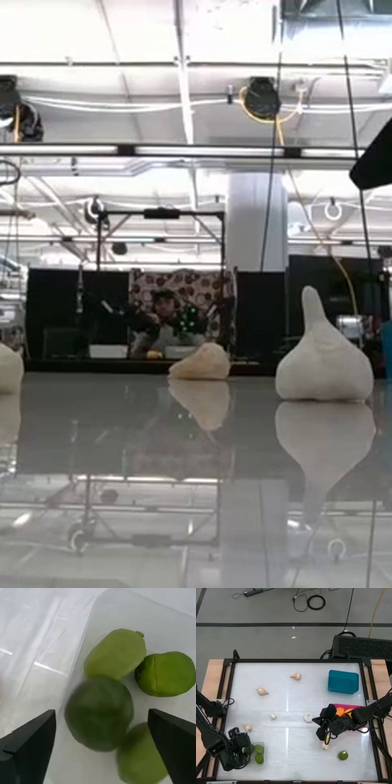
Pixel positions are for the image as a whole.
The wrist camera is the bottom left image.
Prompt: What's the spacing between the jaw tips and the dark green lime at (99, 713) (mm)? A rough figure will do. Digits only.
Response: 10

